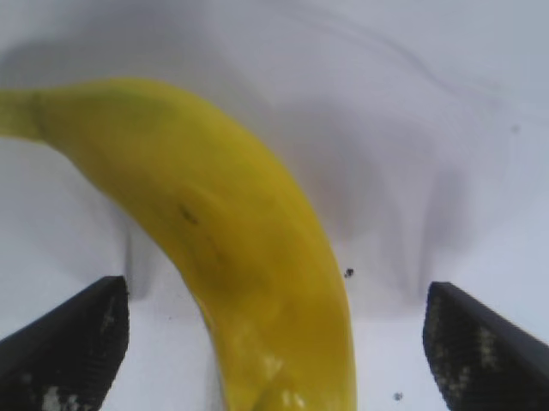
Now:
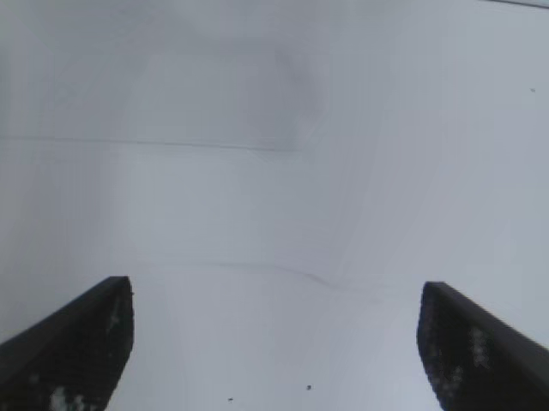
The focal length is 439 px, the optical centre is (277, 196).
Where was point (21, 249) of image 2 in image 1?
out of view
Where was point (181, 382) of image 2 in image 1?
[80, 201]
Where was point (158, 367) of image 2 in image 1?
[34, 162]
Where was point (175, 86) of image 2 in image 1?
out of view
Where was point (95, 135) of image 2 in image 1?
out of view
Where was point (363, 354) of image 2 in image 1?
[449, 211]
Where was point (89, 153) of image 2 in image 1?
out of view
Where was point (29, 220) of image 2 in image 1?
out of view
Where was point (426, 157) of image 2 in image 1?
out of view
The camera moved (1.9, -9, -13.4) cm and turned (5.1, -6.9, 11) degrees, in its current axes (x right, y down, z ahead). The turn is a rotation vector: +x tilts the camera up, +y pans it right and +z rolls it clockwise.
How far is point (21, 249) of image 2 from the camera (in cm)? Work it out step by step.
In image 1: out of view, so can't triangulate
Depth by eye ≈ 26.7 cm
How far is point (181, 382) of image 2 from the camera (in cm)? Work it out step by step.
In image 1: (80, 201)
Lens distortion: small
Without the rotation = (80, 201) rotated by (-5.1, 6.9, -11) degrees = (147, 270)
Shift in y = 270 − 382 = -112 px
Pixels from centre = 270 − 196 = 74 px
Depth = (focal length × move down − pixels from centre × move ahead) / shift = (439 × (-9) − 74 × (-13.4)) / (-112) = (-3951 − (-991.6)) / (-112) = -2959.4 / (-112) = 26.4 cm
